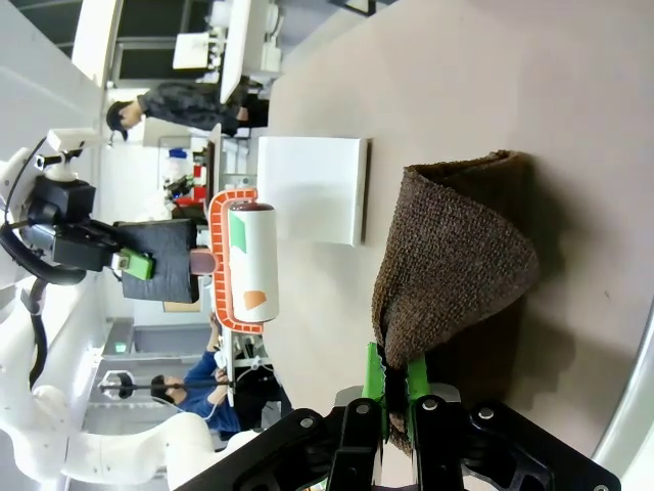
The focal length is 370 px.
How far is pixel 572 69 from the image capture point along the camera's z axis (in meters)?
0.139

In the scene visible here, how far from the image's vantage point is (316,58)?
0.469 meters

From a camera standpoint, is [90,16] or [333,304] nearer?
[333,304]

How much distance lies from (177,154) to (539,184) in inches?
190.49

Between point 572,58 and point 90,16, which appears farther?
point 90,16

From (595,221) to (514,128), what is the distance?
7.3 cm

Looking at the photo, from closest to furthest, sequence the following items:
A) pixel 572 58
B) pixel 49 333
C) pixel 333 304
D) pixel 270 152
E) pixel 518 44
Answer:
pixel 572 58 < pixel 518 44 < pixel 270 152 < pixel 333 304 < pixel 49 333

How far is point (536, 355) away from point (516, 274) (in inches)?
3.23

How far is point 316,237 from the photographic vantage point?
0.368m

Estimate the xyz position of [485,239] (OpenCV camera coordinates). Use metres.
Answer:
(0.055, -0.006, 0.117)

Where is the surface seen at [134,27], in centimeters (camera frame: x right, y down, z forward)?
(-268.6, -329.3, 417.2)

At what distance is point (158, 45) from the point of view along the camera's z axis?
4.392m

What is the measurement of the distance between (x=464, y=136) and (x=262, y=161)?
21.2 centimetres

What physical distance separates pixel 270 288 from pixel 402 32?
9.97 inches

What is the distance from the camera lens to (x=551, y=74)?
152 millimetres

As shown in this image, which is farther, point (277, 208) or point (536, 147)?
point (277, 208)

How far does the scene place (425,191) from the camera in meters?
0.120

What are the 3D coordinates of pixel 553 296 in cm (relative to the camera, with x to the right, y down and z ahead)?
(11.8, 2.0, 16.4)

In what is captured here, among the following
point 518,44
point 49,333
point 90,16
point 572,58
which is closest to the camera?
point 572,58

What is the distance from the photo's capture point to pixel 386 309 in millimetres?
131

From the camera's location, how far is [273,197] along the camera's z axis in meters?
0.370

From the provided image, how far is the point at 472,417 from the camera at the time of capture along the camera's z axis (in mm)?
88

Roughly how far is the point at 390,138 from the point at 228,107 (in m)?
1.981
